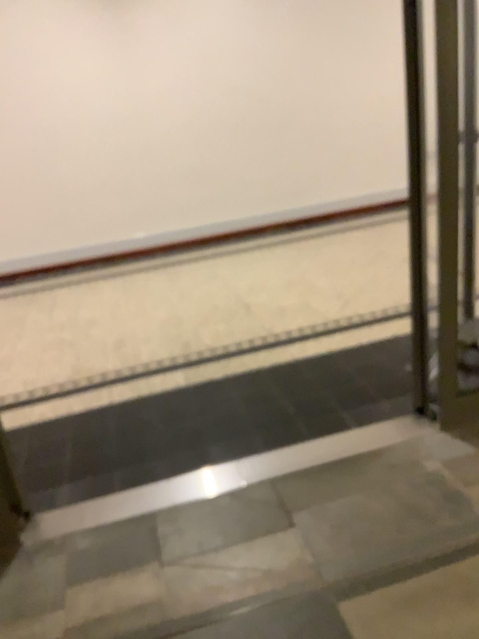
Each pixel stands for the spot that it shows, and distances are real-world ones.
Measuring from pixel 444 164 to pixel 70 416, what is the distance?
6.72 ft

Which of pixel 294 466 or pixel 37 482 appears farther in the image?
pixel 37 482

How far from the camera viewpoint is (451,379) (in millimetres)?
2105

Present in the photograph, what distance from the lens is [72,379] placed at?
3111mm

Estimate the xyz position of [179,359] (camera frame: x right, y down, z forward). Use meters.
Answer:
(-0.35, 0.28, 3.18)

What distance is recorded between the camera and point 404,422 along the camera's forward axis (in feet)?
7.56

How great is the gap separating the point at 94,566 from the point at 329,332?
196cm

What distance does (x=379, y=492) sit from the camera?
1.90 meters

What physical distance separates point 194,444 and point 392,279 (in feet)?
7.46

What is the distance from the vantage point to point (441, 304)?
201 centimetres

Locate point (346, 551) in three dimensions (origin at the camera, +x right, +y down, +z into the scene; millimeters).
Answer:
(336, 740, 1674)

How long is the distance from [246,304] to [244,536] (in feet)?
7.41

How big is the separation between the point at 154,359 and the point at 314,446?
4.40 ft

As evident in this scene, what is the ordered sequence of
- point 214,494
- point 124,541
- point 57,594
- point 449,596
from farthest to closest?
1. point 214,494
2. point 124,541
3. point 57,594
4. point 449,596

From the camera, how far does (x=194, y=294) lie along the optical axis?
429 cm

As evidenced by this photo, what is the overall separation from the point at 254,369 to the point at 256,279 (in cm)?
159

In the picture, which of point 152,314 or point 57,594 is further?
point 152,314

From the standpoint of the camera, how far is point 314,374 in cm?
280

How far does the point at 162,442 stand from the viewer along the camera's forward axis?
239cm

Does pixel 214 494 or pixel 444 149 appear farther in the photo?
pixel 214 494

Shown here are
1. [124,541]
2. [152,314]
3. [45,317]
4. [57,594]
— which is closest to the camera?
[57,594]

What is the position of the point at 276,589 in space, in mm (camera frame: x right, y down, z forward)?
(115, 823, 1610)

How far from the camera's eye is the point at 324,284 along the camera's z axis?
4.11 metres
